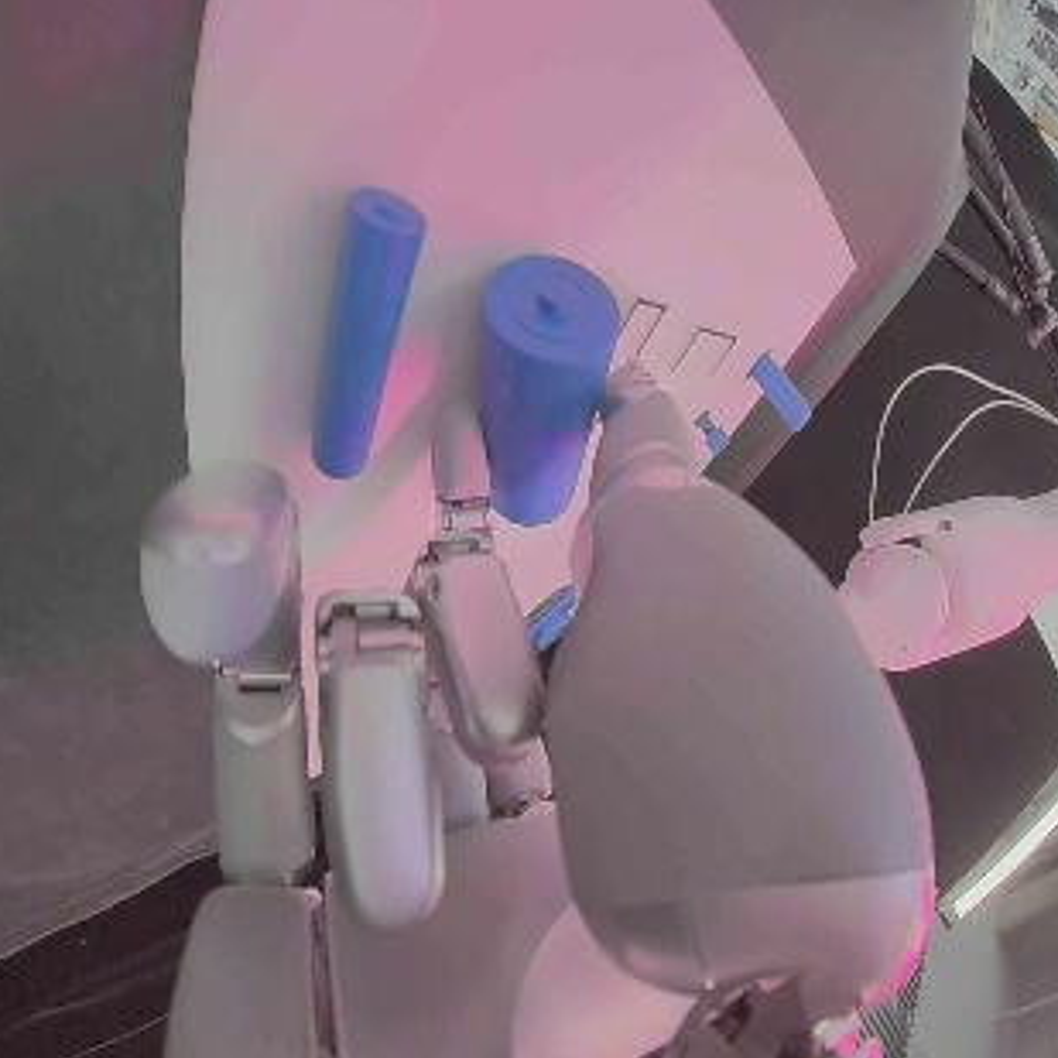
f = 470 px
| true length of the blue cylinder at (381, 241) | 4.9 cm. |
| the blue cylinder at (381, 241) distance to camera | 6.6 cm. |
